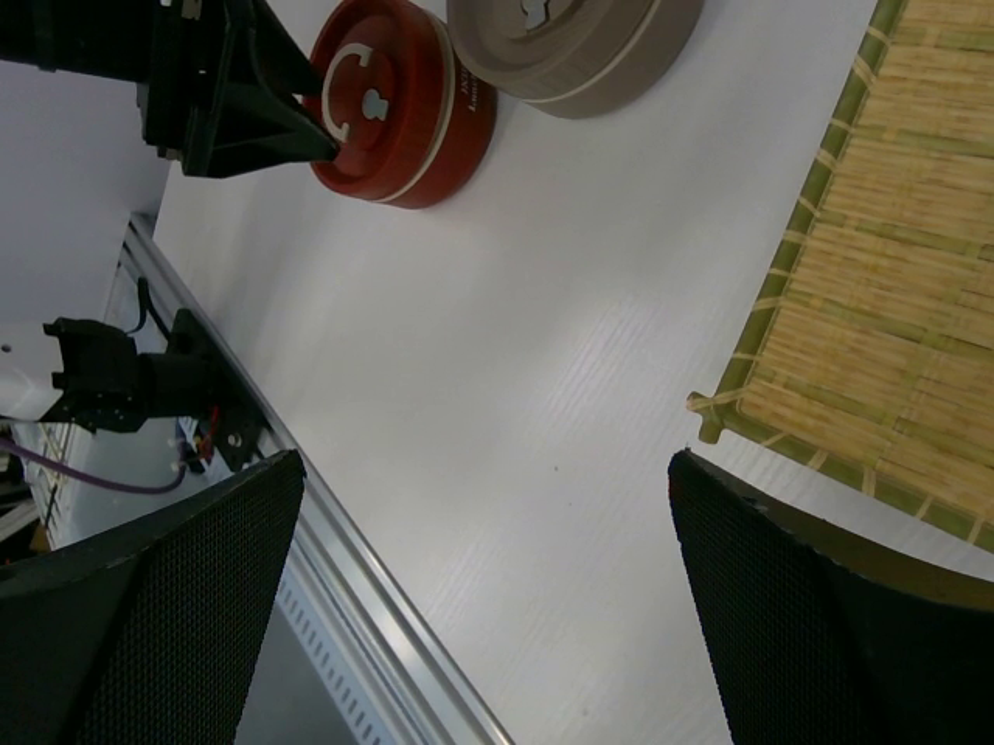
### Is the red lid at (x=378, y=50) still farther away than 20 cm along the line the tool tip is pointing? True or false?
true

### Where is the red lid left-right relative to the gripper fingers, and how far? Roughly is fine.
6 cm to the left

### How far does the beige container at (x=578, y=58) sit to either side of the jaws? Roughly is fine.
4 cm to the right

